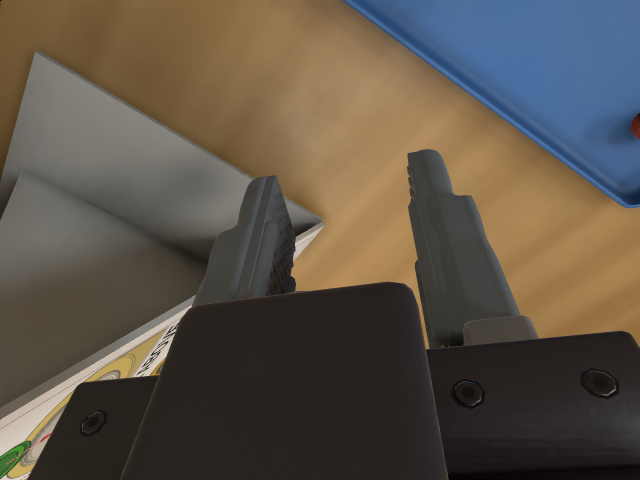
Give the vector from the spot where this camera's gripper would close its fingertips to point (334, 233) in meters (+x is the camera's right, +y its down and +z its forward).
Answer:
(0.001, 0.010, 0.156)

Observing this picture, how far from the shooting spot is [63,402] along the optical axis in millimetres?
162

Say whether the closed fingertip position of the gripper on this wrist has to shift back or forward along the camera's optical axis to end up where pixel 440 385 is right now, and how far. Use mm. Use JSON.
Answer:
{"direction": "back", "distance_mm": 90}

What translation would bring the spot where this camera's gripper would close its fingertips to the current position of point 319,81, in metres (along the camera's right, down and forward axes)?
(-0.010, -0.073, 0.092)

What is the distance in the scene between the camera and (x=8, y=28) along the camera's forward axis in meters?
0.240

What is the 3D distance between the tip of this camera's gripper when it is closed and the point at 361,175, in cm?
13.1

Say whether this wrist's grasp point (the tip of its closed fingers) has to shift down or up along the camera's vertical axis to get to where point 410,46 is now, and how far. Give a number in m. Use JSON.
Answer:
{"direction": "up", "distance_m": 0.081}

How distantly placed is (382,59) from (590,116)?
0.397 ft

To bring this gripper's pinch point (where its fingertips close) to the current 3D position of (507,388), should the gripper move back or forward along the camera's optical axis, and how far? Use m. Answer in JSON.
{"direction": "back", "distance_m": 0.093}

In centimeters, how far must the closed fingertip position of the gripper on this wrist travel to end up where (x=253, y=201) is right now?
3.5

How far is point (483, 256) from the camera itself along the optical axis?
0.328 feet

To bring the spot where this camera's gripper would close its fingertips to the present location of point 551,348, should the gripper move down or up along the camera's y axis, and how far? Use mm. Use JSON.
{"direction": "down", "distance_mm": 31}

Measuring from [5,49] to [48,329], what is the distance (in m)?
0.155

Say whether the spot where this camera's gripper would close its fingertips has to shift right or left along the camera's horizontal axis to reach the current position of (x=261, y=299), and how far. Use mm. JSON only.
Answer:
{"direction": "left", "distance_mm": 17}

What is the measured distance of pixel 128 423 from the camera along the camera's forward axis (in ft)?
0.242

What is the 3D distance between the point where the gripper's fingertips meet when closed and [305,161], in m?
0.129

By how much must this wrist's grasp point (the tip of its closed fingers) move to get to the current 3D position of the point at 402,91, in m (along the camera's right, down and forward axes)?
(0.036, -0.068, 0.093)

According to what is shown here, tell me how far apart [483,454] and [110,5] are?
262mm

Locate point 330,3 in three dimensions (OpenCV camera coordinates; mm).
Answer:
(5, -119, 225)

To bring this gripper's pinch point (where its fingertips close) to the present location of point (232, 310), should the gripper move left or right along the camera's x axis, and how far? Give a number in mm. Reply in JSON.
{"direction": "left", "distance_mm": 21}
